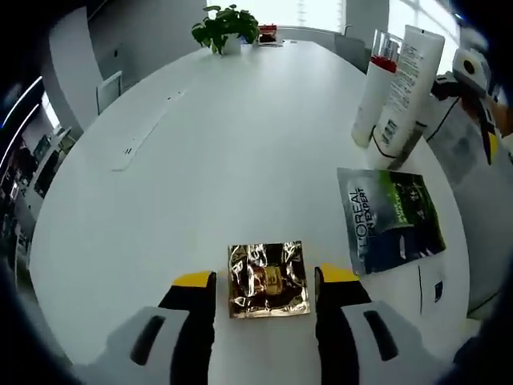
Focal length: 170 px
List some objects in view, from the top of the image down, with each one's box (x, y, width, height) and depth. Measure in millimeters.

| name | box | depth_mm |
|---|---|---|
| white tube | [351, 62, 43, 86] | 109 |
| green black pouch | [337, 168, 109, 108] | 137 |
| gold foil packet | [228, 241, 82, 77] | 109 |

